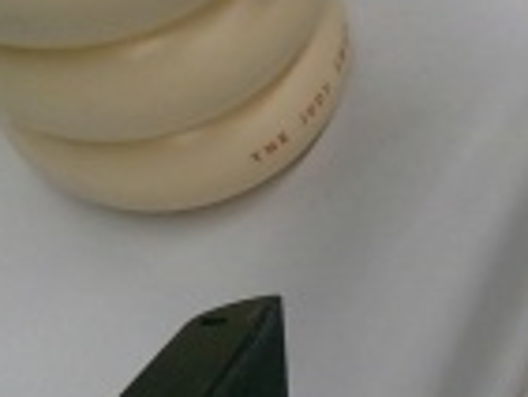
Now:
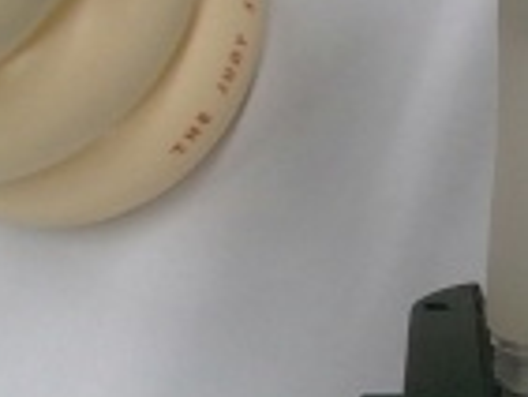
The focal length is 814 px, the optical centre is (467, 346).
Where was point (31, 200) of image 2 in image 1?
[121, 172]
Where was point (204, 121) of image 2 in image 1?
[282, 141]
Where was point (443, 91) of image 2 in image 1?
[478, 165]
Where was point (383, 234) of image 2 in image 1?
[410, 264]
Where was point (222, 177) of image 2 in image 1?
[278, 201]
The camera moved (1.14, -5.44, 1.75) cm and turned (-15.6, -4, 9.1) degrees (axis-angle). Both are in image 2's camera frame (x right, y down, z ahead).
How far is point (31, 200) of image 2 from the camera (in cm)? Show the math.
Match in image 1: (121, 172)
Lens distortion: small
Corrected for the turn = (121, 172) rotated by (15.6, 4, -9.1) degrees = (116, -11)
Shift in y = -11 - 200 = -211 px
Pixels from centre = -11 - 346 = -357 px
Depth = (focal length · move down - pixels from centre · move ahead) / shift = (814 · (-5.44) - (-357) · 1.75) / (-211) = (-4428.16 - (-624.75)) / (-211) = -3803.41 / (-211) = 18.0 cm
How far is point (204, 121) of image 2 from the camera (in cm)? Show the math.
Match in image 1: (282, 141)
Lens distortion: small
Corrected for the turn = (282, 141) rotated by (15.6, 4, -9.1) degrees = (273, -80)
Shift in y = -80 - 121 = -201 px
Pixels from centre = -80 - 346 = -426 px
Depth = (focal length · move down - pixels from centre · move ahead) / shift = (814 · (-5.44) - (-426) · 1.75) / (-201) = (-4428.16 - (-745.5)) / (-201) = -3682.66 / (-201) = 18.3 cm
